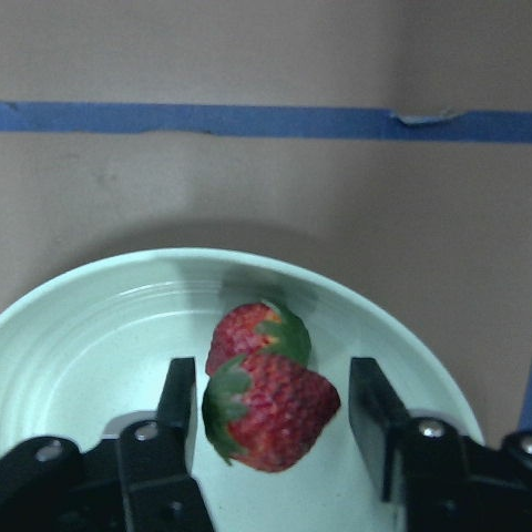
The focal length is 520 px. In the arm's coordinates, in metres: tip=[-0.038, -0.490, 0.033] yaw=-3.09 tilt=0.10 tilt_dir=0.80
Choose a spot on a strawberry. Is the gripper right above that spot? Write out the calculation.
Strawberry: pixel (266, 409)
Where the gripper would land: (274, 389)
Gap right in the image ≈ -0.001 m
Gap up in the image ≈ 0.005 m, after correcting for the viewing angle (in raw pixels, the point is below the landing spot)
Image right, in the arm's axes = (cos(yaw), sin(yaw)) = (cos(-3.09), sin(-3.09)) = (-0.999, -0.052)
Image up, in the arm's axes = (-sin(yaw), cos(yaw)) = (0.052, -0.999)
Move = gap right * image right + gap up * image up = -0.001 * (-0.999, -0.052) + 0.005 * (0.052, -0.999) = (0.001, -0.005) m
Goal = tip + move = (-0.038, -0.490) + (0.001, -0.005) = (-0.037, -0.495) m
Length of the move = sqrt(0.001^2 + (-0.005)^2) = 0.005 m
Lined up (within 0.02 m)? 0.005 < 0.02, so yes
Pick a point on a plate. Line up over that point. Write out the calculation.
Plate: pixel (79, 354)
Where the gripper would land: (274, 389)
Gap right in the image ≈ -0.071 m
Gap up in the image ≈ -0.001 m
Image right, in the arm's axes = (cos(yaw), sin(yaw)) = (cos(-3.09), sin(-3.09)) = (-0.999, -0.052)
Image up, in the arm's axes = (-sin(yaw), cos(yaw)) = (0.052, -0.999)
Move = gap right * image right + gap up * image up = -0.071 * (-0.999, -0.052) + (-0.001) * (0.052, -0.999) = (0.071, 0.005) m
Goal = tip + move = (-0.038, -0.490) + (0.071, 0.005) = (0.033, -0.485) m
Length of the move = sqrt(0.071^2 + 0.005^2) = 0.071 m
Lined up to begin with (within 0.02 m)? 0.071 >= 0.02, so no
